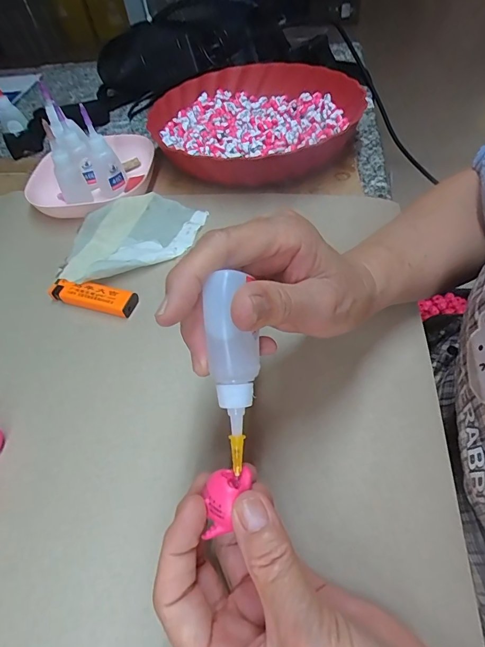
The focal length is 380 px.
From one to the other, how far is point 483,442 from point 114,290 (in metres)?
0.287

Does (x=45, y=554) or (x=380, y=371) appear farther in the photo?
(x=380, y=371)

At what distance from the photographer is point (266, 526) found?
0.161 metres

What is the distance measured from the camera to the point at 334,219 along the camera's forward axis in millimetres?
391

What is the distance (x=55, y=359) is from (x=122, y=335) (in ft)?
0.197

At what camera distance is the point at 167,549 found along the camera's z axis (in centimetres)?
16.5

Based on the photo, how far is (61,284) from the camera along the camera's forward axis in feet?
1.125

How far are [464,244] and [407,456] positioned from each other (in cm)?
16.8

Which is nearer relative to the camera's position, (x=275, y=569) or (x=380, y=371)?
(x=275, y=569)

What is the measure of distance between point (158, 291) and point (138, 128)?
0.341 metres

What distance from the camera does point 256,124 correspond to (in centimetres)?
48.9

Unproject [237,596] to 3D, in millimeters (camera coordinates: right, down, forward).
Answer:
(-2, 130, 181)

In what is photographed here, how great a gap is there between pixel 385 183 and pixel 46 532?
17.06 inches

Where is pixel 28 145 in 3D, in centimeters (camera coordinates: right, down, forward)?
(-29.8, -24.8, 52.9)

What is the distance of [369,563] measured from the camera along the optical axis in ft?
0.671

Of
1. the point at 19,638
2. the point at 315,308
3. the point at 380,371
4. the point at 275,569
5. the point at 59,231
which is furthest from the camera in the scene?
the point at 59,231

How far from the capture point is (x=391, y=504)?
22.4cm

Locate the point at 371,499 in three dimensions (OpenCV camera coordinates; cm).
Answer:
(7.7, 10.4, 22.6)

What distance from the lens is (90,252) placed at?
37.2 centimetres

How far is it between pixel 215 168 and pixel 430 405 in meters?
0.288

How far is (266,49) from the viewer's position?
528 mm

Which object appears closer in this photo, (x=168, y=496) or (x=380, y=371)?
(x=168, y=496)

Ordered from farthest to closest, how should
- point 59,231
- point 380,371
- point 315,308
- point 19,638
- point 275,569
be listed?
point 59,231 > point 380,371 > point 19,638 > point 315,308 > point 275,569
